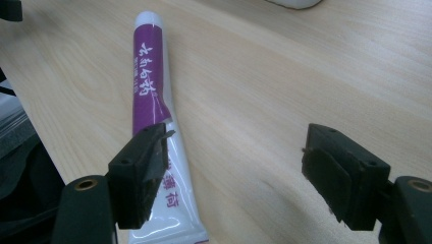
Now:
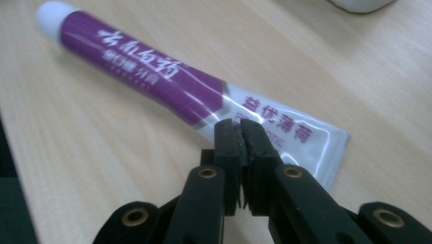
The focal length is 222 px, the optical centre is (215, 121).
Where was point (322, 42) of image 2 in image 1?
[280, 36]
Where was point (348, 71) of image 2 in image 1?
[305, 53]
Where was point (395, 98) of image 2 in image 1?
[346, 63]
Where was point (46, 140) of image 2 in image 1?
[80, 157]
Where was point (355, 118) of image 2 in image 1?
[316, 86]
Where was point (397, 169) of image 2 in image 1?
[357, 115]
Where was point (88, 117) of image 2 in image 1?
[108, 133]
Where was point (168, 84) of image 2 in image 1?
moved
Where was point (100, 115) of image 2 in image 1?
[117, 130]
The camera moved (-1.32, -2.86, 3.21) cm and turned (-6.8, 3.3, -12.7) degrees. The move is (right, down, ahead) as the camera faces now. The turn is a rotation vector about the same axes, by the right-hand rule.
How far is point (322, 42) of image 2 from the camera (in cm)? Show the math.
In image 1: (280, 36)
Lens distortion: small
With the camera's turn undone = (280, 36) rotated by (6.8, -3.3, 12.7) degrees = (290, 22)
Disparity in x = 290 - 322 = -32 px
Pixels from centre = 290 - 215 = 75 px
Depth = (focal length × move right - pixels from centre × move ahead) / disparity = (222 × (-1.32) - 75 × 3.21) / (-32) = (-293.04 - 240.75) / (-32) = -533.79 / (-32) = 16.7 cm
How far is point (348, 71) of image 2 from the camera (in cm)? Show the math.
In image 1: (305, 53)
Lens distortion: small
With the camera's turn undone = (305, 53) rotated by (6.8, -3.3, 12.7) degrees = (309, 46)
Disparity in x = 309 - 348 = -39 px
Pixels from centre = 309 - 215 = 94 px
Depth = (focal length × move right - pixels from centre × move ahead) / disparity = (222 × (-1.32) - 94 × 3.21) / (-39) = (-293.04 - 301.74) / (-39) = -594.78 / (-39) = 15.3 cm
